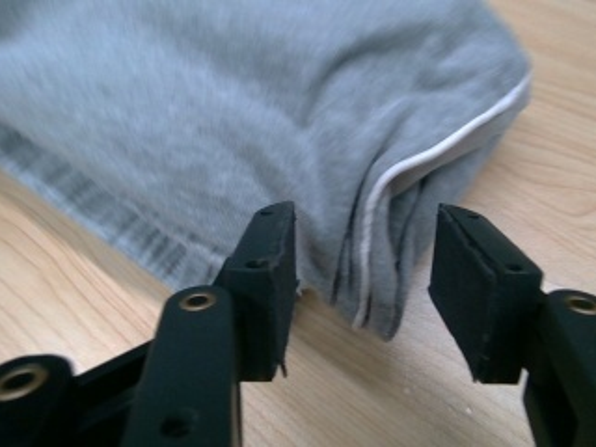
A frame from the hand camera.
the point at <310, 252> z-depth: 132 millimeters
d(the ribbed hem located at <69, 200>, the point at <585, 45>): 257 millimeters
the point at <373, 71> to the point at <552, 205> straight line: 90 millimeters
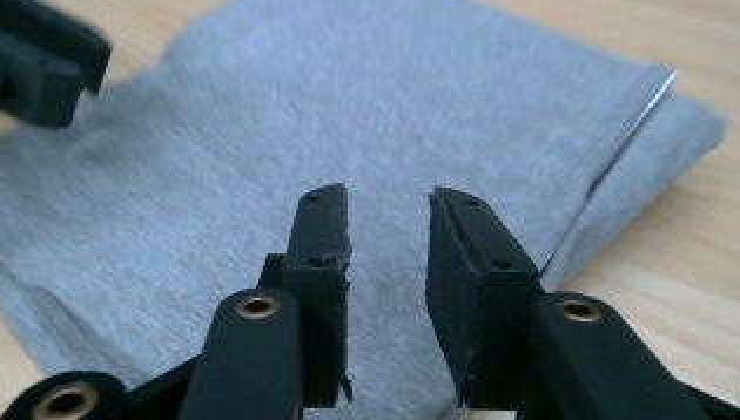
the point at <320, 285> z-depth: 75 millimeters
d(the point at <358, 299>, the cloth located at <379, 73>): 114 millimeters
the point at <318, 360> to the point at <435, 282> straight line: 31 millimeters
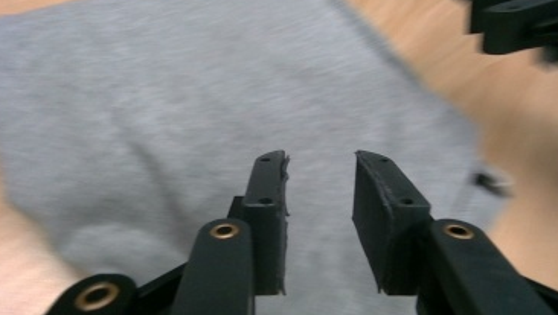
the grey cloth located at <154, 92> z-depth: 190 millimeters
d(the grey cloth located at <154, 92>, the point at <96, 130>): 38 millimeters
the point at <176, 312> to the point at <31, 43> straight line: 211 millimeters
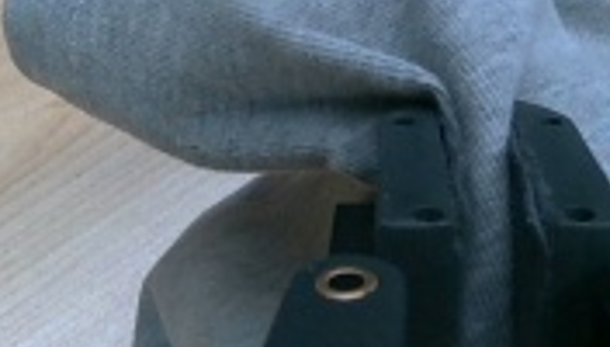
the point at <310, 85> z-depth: 103 millimeters
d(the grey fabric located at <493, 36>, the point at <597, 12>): 42 millimeters
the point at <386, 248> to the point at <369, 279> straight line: 7 millimeters
